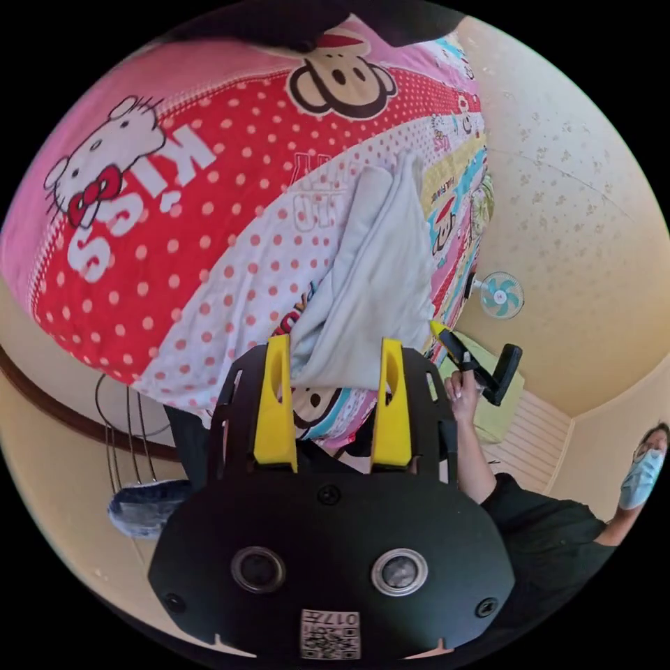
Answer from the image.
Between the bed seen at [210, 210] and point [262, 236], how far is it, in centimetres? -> 4.4 centimetres
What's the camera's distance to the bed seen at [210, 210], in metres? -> 0.090 metres
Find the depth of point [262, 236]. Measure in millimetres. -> 129 millimetres
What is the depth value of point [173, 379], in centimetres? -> 11.7 centimetres
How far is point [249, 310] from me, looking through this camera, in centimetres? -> 14.7 centimetres
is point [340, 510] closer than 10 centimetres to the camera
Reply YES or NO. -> YES
